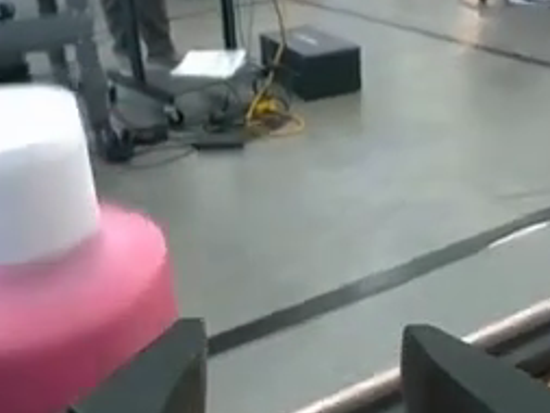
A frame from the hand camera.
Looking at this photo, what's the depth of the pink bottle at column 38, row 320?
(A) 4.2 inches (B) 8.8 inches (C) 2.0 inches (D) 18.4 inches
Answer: (A)
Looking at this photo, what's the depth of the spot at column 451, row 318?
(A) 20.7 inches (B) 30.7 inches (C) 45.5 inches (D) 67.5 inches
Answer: (D)
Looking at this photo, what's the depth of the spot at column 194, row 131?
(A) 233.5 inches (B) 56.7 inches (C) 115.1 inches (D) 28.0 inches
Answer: (C)
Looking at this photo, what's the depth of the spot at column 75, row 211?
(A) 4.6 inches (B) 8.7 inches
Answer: (A)
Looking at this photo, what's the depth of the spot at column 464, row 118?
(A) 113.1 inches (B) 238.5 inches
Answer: (A)
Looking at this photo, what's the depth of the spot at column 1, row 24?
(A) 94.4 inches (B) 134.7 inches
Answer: (A)
